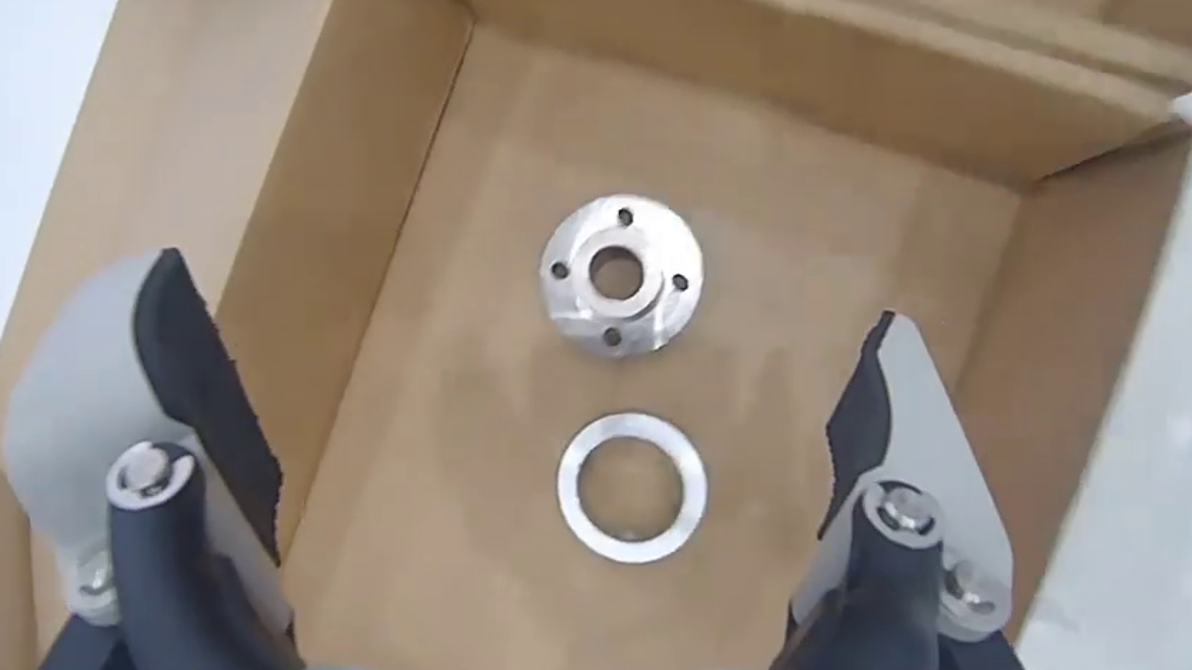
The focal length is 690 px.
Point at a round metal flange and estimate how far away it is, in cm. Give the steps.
Pixel: (628, 233)
Endpoints: (621, 194), (621, 357)
Apparent size = 357 - 194 = 163 px
Real size ≈ 5.6 cm
Depth = focal length * real size / apparent size = 690 * 5.6 / 163 = 23.7 cm
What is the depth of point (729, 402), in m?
0.232
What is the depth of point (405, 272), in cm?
26.1
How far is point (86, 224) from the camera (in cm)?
37.9
